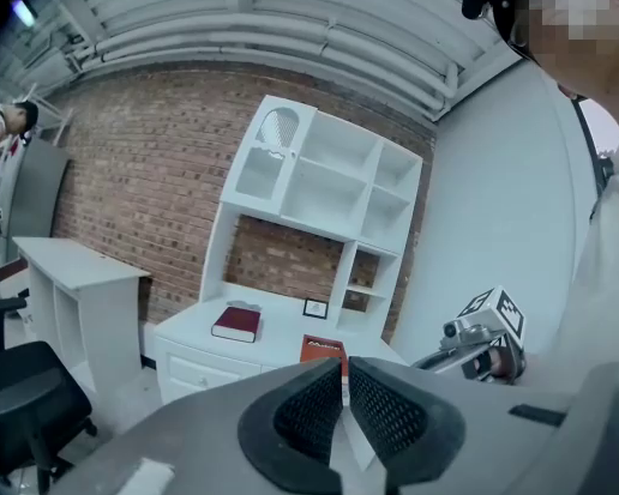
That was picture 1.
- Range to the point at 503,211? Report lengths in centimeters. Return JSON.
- {"value_cm": 61.5}
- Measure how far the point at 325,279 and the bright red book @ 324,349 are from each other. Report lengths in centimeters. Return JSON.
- {"value_cm": 61.4}
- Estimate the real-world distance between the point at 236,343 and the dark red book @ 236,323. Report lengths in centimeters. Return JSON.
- {"value_cm": 8.8}
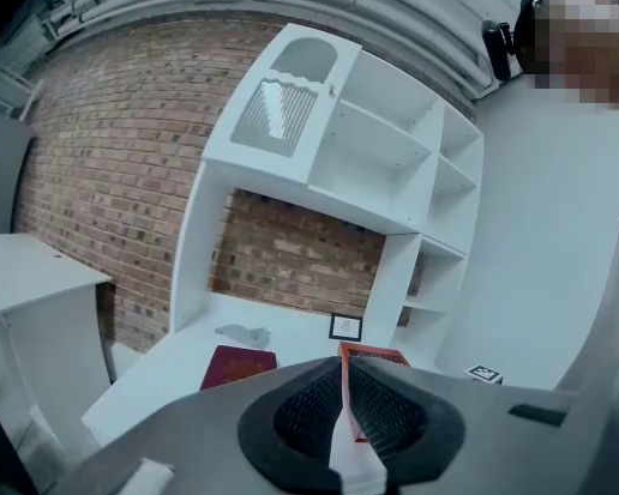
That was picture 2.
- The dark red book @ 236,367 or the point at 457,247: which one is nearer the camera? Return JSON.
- {"value": "dark red book @ 236,367"}
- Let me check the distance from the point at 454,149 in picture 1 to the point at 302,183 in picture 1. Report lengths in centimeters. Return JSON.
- {"value_cm": 118.4}
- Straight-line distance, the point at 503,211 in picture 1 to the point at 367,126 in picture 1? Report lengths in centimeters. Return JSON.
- {"value_cm": 112.5}
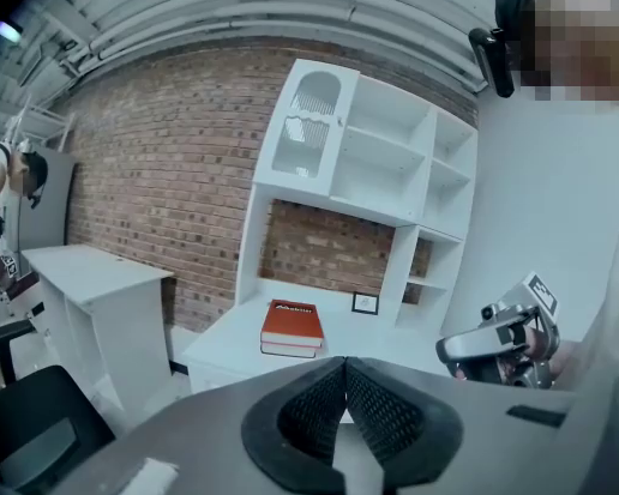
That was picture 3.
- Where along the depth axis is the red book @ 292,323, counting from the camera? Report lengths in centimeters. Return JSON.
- {"value_cm": 51.1}
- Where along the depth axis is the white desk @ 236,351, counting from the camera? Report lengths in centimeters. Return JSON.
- {"value_cm": 44.0}
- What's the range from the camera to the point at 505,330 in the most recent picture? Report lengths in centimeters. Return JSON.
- {"value_cm": 10.2}
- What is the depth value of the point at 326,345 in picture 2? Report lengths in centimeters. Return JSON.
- {"value_cm": 62.7}
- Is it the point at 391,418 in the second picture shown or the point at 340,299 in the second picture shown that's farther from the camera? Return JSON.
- {"value": "point at 340,299 in the second picture shown"}
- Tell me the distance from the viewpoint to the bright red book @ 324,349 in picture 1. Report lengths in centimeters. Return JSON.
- {"value_cm": 61.0}
